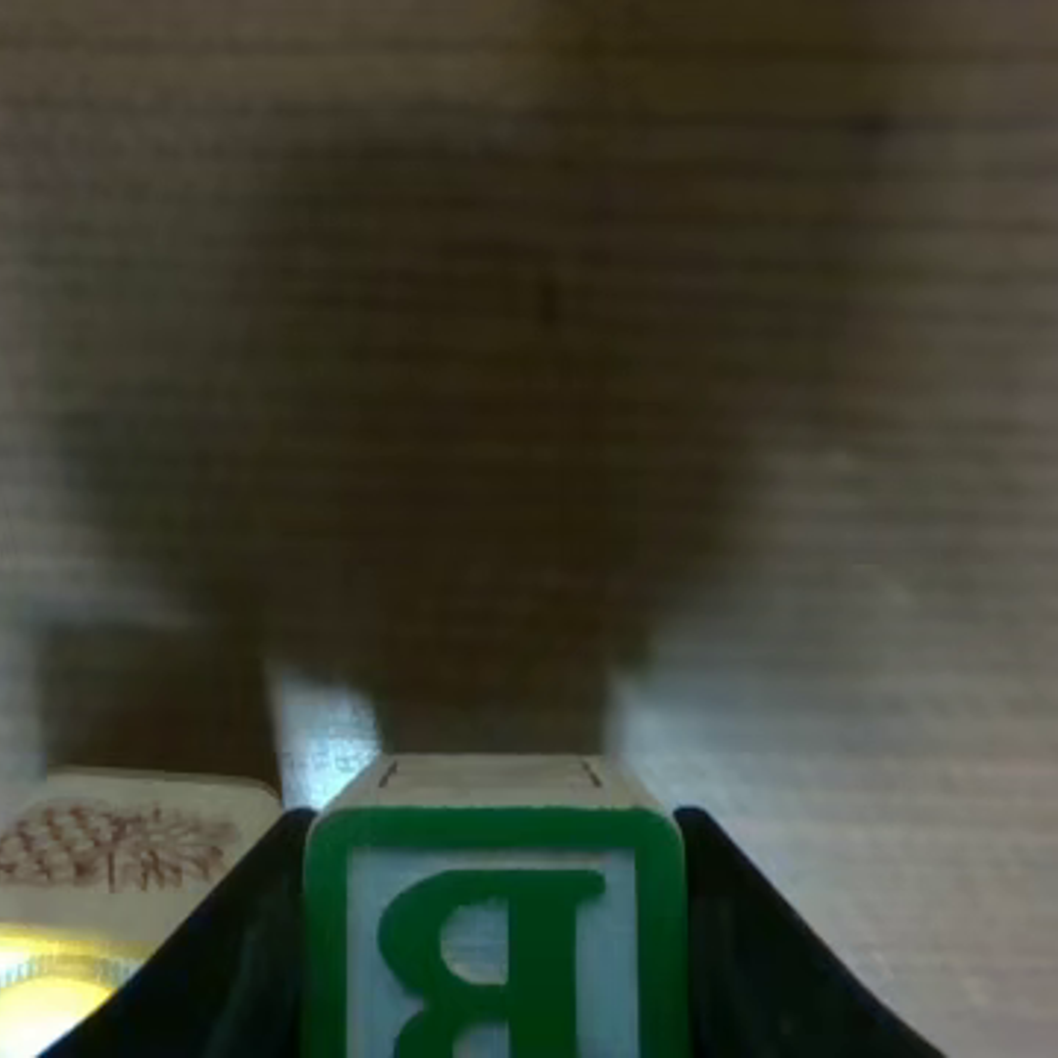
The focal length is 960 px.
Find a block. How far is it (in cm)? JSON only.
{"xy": [492, 862], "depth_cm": 7.3}
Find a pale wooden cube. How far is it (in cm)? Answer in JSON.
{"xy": [121, 841], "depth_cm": 10.1}
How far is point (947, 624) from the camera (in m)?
0.111
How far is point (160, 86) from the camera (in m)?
0.095
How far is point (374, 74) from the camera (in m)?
0.095
